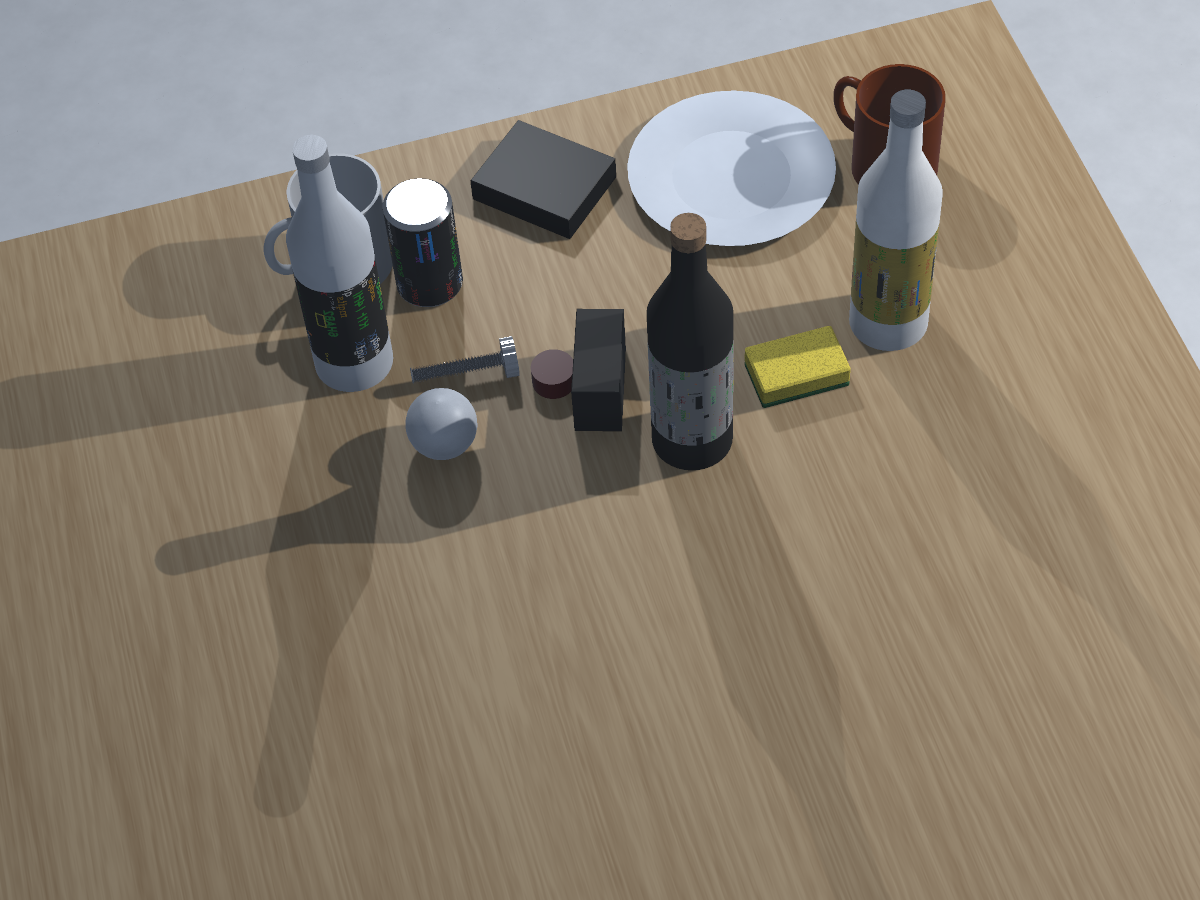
sensor-to-spot at column 417, row 181 distance (m) = 2.25
the bottle at column 336, row 277–the sponge at column 797, row 366 distance (m) = 0.44
the bottle at column 336, row 277 distance to camera (m) = 2.13
